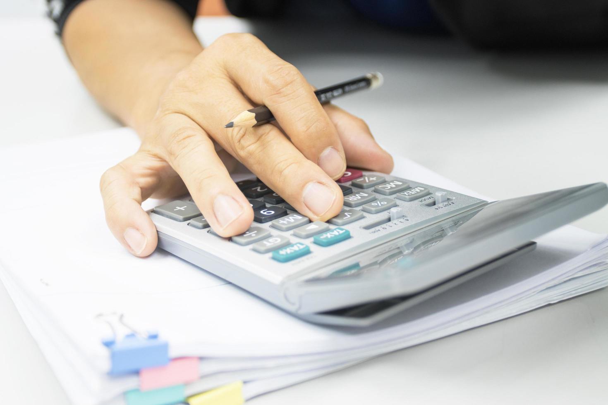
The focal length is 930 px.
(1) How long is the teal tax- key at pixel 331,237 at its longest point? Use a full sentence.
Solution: At full length, the teal tax- key at pixel 331,237 measures close to 1.9 centimetres.
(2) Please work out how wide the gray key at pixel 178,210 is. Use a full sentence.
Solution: The gray key at pixel 178,210 is approximately 1.1 centimetres in width.
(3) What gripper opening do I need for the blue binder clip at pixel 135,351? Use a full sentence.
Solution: Width-wise, the blue binder clip at pixel 135,351 comes in at 2.4 centimetres.
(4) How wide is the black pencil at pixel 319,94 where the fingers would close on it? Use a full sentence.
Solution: The width of the black pencil at pixel 319,94 is 0.8 centimetres.
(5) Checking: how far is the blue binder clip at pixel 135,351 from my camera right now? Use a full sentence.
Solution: The blue binder clip at pixel 135,351 lies at roughly 38.3 centimetres from the camera.
